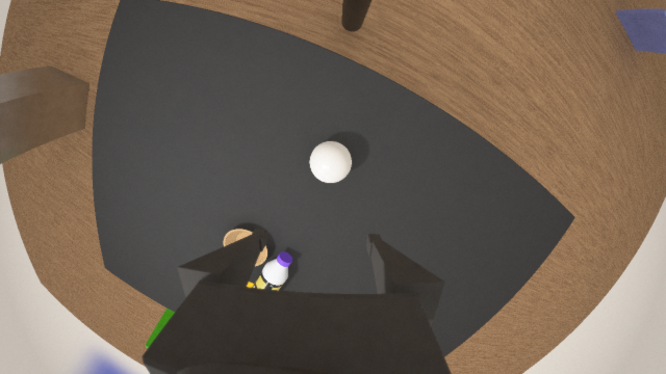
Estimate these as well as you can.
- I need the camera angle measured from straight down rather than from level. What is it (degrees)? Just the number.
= 23
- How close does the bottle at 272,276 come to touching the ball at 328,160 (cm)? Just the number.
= 18.6
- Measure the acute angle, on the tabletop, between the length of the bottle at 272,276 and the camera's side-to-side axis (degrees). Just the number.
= 59
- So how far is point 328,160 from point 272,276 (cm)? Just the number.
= 27.3
